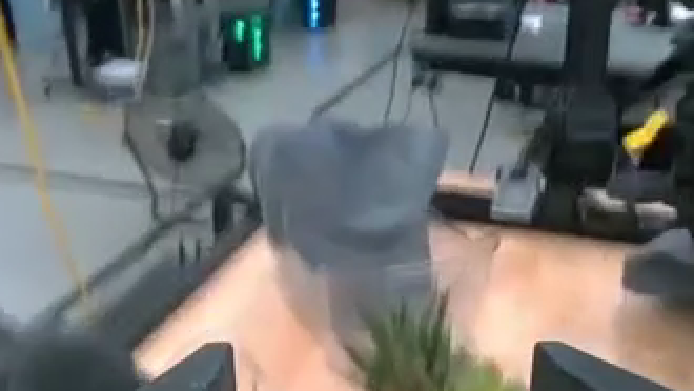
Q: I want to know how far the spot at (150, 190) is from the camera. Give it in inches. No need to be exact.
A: 134
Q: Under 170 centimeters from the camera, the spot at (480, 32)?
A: Yes.
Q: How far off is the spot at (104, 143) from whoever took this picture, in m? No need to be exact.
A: 3.99
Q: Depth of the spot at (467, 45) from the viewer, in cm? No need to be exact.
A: 135
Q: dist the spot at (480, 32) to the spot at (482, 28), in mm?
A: 9
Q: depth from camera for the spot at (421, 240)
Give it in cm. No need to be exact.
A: 68
